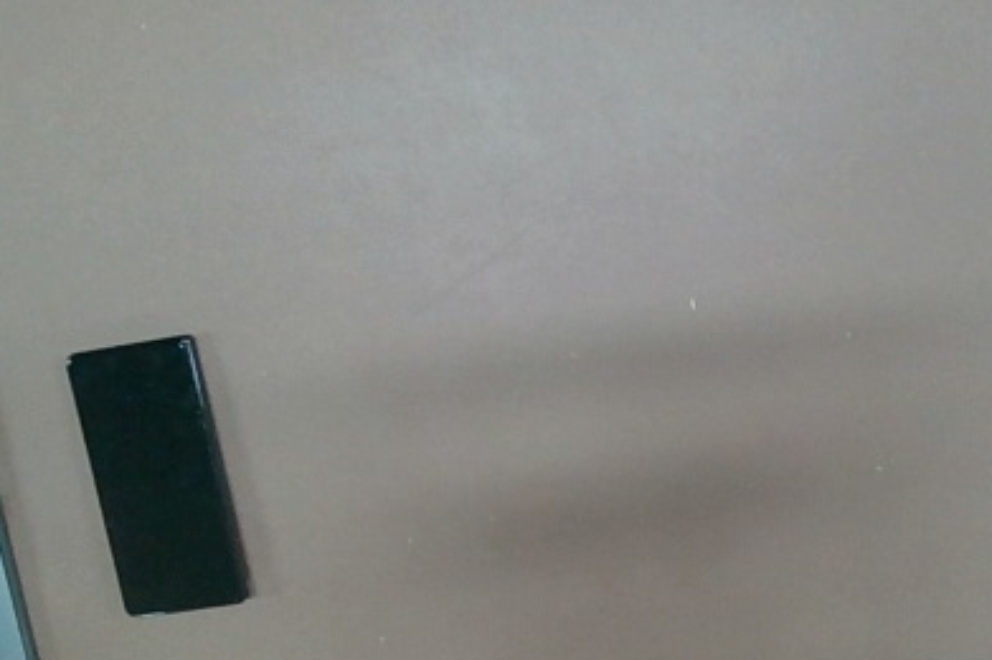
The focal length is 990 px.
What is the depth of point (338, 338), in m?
0.55
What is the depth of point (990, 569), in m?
0.58
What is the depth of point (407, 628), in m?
0.58
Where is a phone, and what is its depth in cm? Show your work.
Position in the image: (140, 392)
Endpoints: (129, 346), (189, 608)
Size in pixels = sqrt((189 - 129)^2 + (608 - 346)^2) = 269 px
True size ≈ 15.6 cm
Distance = focal length * true size / size in pixels = 990 * 15.6 / 269 = 57.4 cm
